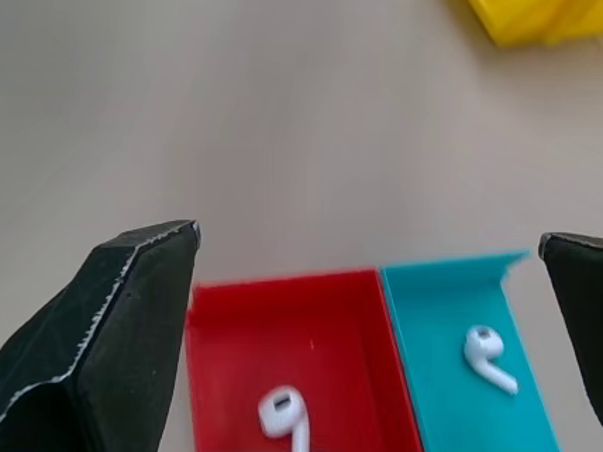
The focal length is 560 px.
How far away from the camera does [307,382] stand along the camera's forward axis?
8.61 inches

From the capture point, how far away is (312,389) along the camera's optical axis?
0.715ft

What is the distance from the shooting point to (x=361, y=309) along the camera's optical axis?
22.8 cm

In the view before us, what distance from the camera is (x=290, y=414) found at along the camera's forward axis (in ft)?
0.675

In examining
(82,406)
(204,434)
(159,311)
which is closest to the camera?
(82,406)

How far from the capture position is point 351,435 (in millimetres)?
213

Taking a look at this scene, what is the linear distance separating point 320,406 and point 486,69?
22.8 cm

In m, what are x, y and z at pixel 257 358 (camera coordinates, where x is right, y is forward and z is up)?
(-0.017, 0.219, -0.051)

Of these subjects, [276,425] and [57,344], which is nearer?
[57,344]

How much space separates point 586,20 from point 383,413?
11.26 inches

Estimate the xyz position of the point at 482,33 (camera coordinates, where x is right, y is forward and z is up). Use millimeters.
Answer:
(116, 345, 124)

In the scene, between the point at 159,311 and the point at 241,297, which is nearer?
the point at 159,311

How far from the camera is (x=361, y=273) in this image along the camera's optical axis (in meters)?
0.215

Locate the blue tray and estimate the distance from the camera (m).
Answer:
(454, 335), 0.244 m

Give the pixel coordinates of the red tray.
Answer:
(313, 348)

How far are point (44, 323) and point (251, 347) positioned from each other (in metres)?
0.160

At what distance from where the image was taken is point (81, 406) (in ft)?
0.196

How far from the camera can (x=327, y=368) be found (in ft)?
0.730
